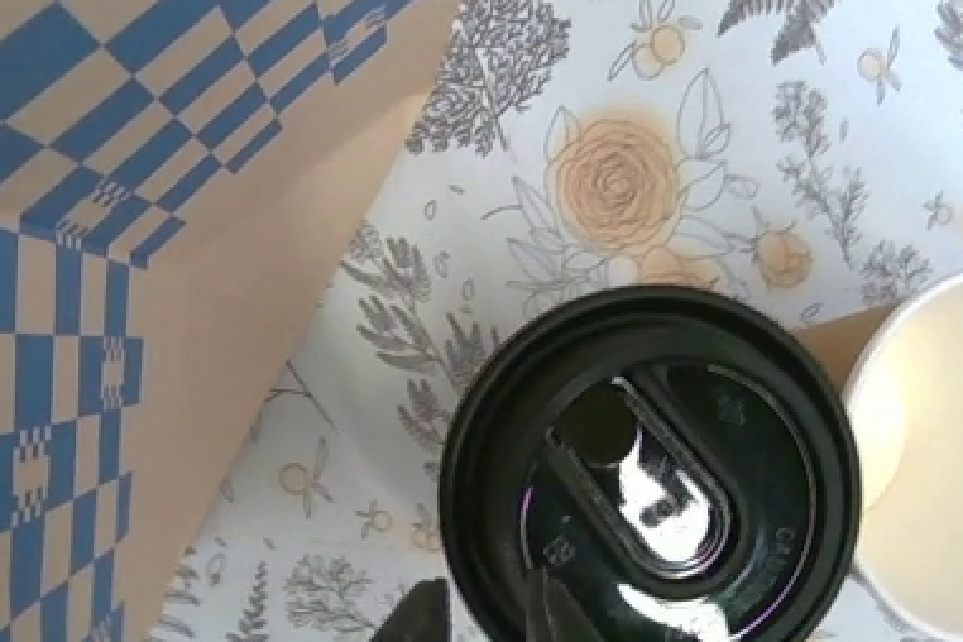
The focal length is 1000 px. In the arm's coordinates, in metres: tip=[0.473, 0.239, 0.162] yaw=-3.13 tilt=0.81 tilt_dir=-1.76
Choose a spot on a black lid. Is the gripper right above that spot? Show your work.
Black lid: pixel (650, 448)
Where the gripper would land: (443, 555)
Error right in the image ≈ 0.040 m
Error up in the image ≈ 0.021 m
Image right, in the arm's axes = (cos(yaw), sin(yaw)) = (cos(-3.13), sin(-3.13)) = (-1.000, -0.012)
Image up, in the arm's axes = (-sin(yaw), cos(yaw)) = (0.012, -1.000)
Move = error right * image right + error up * image up = 0.040 * (-1.000, -0.012) + 0.021 * (0.012, -1.000) = (-0.040, -0.021) m
Goal = tip + move = (0.473, 0.239) + (-0.040, -0.021) = (0.433, 0.218) m
Distance to move = sqrt((-0.040)^2 + (-0.021)^2) = 0.045 m
Lined up (within 0.02 m)? 0.045 >= 0.02, so no
